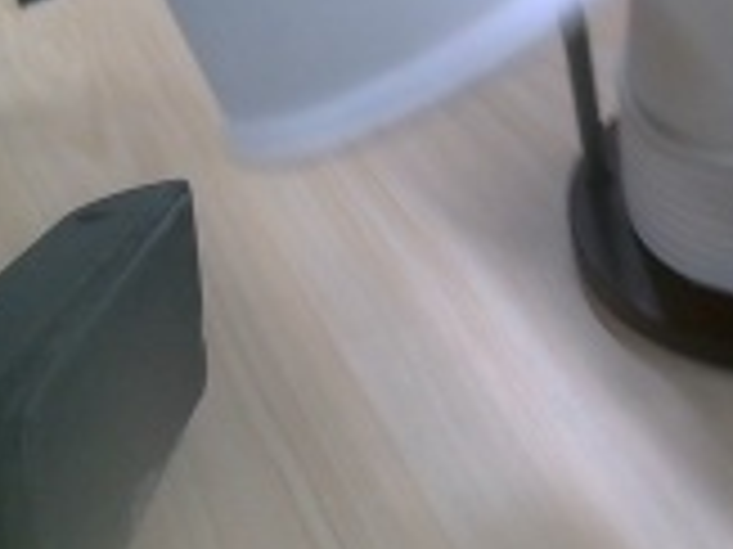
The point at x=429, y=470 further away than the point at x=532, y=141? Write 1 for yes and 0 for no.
0
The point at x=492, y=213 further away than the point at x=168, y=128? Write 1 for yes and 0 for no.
0
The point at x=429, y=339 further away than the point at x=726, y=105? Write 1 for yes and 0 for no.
1
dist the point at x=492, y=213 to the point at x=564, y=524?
101 millimetres
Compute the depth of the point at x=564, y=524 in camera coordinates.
215 millimetres
